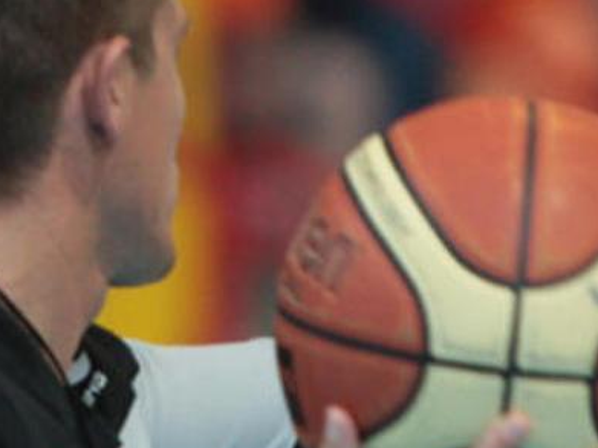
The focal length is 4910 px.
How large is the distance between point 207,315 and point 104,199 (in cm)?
932

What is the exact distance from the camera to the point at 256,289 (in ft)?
49.3

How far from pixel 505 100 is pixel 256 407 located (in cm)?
115

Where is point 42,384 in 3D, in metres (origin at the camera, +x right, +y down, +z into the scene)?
(-0.29, 0.18, 5.47)

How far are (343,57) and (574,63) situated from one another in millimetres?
739

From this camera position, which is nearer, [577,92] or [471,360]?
[471,360]

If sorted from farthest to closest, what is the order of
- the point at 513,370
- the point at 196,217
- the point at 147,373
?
1. the point at 196,217
2. the point at 147,373
3. the point at 513,370

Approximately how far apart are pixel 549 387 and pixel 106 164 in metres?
0.81

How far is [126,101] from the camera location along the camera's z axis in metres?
5.58

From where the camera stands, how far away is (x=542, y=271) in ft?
16.7

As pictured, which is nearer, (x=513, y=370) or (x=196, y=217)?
(x=513, y=370)

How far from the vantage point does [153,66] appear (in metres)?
5.66

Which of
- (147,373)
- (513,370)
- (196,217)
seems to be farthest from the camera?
(196,217)

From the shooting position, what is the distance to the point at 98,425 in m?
5.91

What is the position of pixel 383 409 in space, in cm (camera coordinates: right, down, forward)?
(9, 19, 509)

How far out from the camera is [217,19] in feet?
49.5

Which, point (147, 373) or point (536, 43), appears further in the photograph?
point (536, 43)

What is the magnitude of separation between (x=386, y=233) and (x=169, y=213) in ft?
2.14

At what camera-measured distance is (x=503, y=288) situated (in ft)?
16.7

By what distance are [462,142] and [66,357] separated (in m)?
0.67

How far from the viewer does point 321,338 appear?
17.0 ft

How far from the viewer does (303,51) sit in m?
15.3

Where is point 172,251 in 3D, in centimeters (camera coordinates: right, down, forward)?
(-15, 3, 582)
